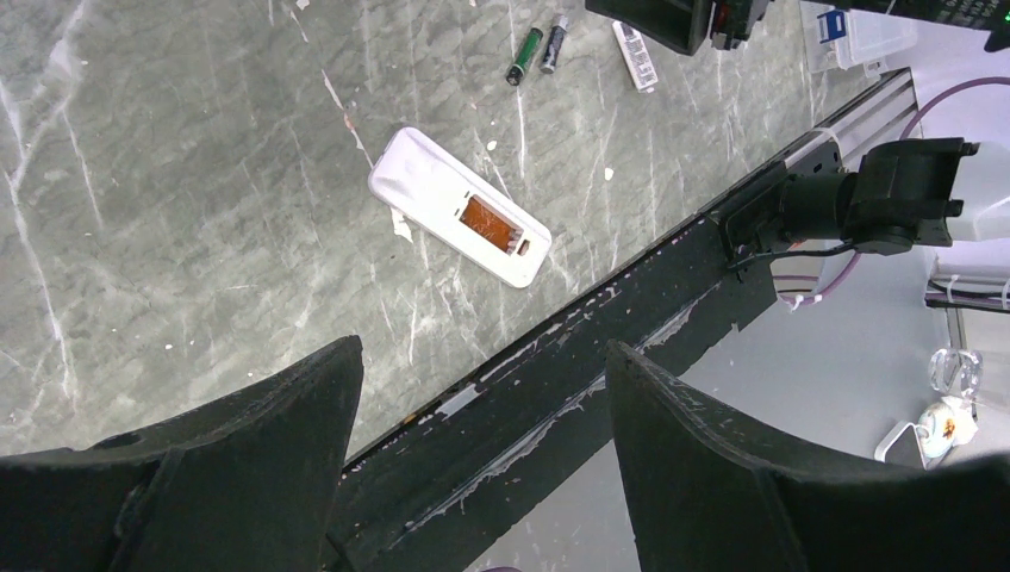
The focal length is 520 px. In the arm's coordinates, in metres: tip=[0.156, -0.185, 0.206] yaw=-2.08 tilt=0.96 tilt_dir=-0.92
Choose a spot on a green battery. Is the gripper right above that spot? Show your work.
Green battery: pixel (517, 70)
Going straight down, the gripper lands at: (337, 304)
Error right in the picture: about 0.118 m
Error up in the picture: about 0.162 m
Picture right, in the arm's axes = (cos(yaw), sin(yaw)) = (cos(-2.08), sin(-2.08)) = (-0.487, -0.873)
Picture up, in the arm's axes = (-sin(yaw), cos(yaw)) = (0.873, -0.487)
Move = error right * picture right + error up * picture up = 0.118 * (-0.487, -0.873) + 0.162 * (0.873, -0.487) = (0.084, -0.182) m
New position = tip + move = (0.156, -0.185) + (0.084, -0.182) = (0.240, -0.367) m
Distance to move = sqrt(0.084^2 + (-0.182)^2) = 0.200 m
Lined up (within 0.02 m)? 0.200 >= 0.02, so no
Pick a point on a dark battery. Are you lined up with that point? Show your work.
Dark battery: pixel (548, 64)
Going straight down, the gripper lands at: (337, 304)
Error right in the picture: about 0.144 m
Error up in the picture: about 0.171 m
Picture right, in the arm's axes = (cos(yaw), sin(yaw)) = (cos(-2.08), sin(-2.08)) = (-0.487, -0.873)
Picture up, in the arm's axes = (-sin(yaw), cos(yaw)) = (0.873, -0.487)
Move = error right * picture right + error up * picture up = 0.144 * (-0.487, -0.873) + 0.171 * (0.873, -0.487) = (0.079, -0.209) m
New position = tip + move = (0.156, -0.185) + (0.079, -0.209) = (0.235, -0.394) m
Distance to move = sqrt(0.079^2 + (-0.209)^2) = 0.223 m
Lined up (within 0.02 m)? 0.223 >= 0.02, so no
